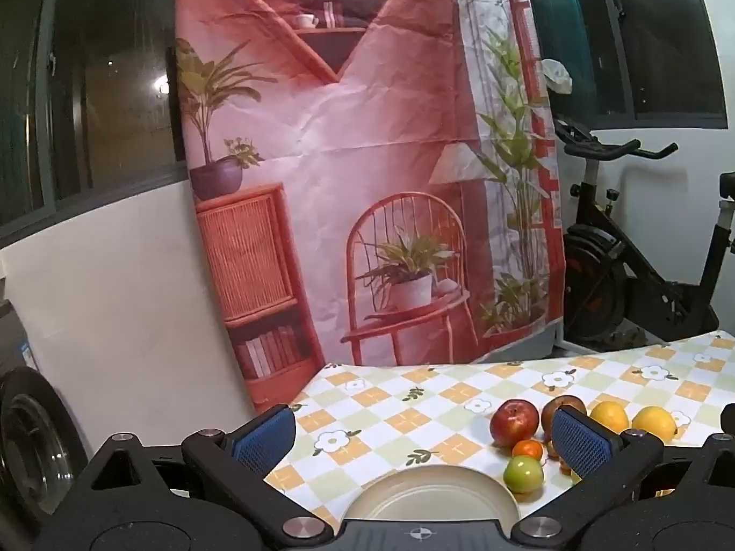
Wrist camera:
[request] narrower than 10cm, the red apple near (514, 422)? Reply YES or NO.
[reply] YES
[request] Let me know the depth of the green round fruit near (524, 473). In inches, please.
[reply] about 16.8in
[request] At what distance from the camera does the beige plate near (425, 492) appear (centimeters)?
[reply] about 45.9cm
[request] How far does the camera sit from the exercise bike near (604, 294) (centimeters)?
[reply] about 152.2cm
